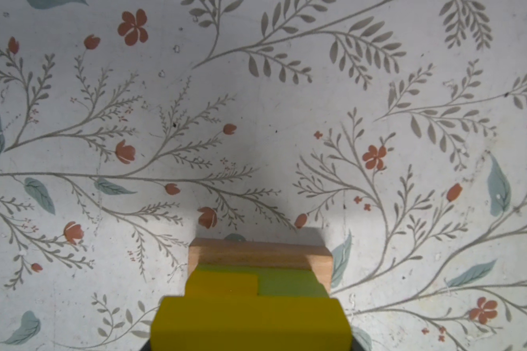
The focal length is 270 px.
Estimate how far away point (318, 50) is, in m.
0.139
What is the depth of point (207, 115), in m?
0.144
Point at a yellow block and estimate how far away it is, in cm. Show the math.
Location: (235, 348)
Edge pixels: (151, 349), (349, 349)
Apparent size = 349 - 151 = 198 px
Real size ≈ 6.1 cm
Depth = focal length * real size / apparent size = 270 * 6.1 / 198 = 8.3 cm
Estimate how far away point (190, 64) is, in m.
0.141
